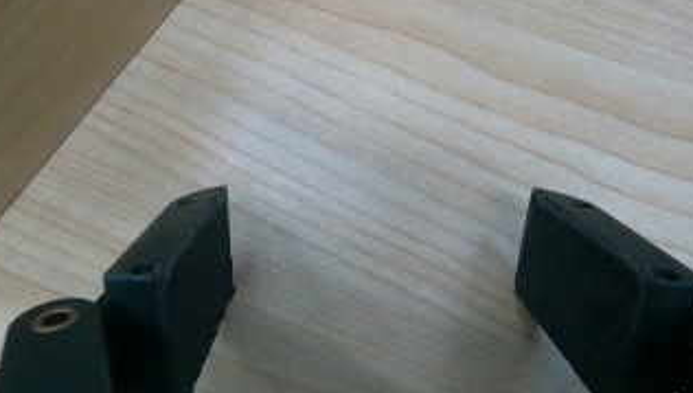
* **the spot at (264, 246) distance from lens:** 4.3 inches.
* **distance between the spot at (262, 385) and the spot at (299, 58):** 3.3 inches.
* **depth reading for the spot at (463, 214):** 4.5 inches.
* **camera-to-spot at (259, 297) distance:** 4.1 inches.
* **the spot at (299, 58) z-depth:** 5.2 inches.
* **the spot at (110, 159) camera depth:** 4.6 inches.
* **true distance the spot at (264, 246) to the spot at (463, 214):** 1.9 inches.
